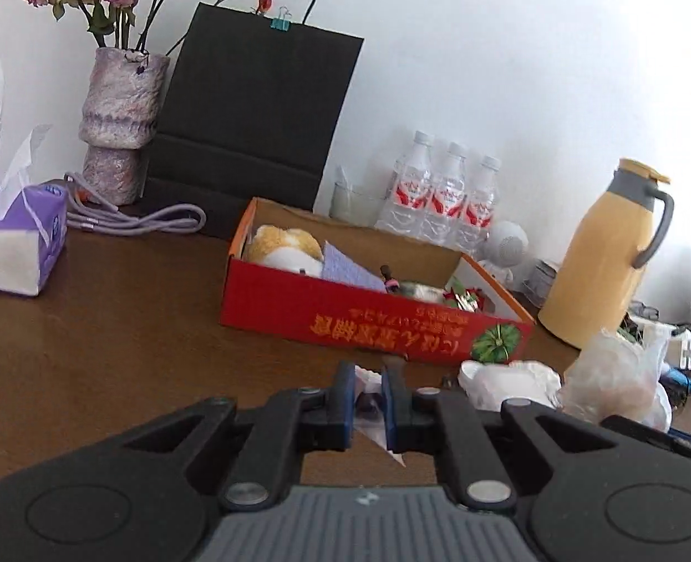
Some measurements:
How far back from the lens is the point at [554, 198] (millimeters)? Approximately 715 millimeters.
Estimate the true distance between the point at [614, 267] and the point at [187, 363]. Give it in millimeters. Approximately 584 millimeters.
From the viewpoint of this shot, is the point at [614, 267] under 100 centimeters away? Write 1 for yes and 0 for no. 1
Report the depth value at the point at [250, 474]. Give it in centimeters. Approximately 6.5 centimeters.
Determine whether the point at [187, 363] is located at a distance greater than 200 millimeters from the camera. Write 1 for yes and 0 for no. 1
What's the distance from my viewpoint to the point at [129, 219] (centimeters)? Approximately 50.8 centimeters.
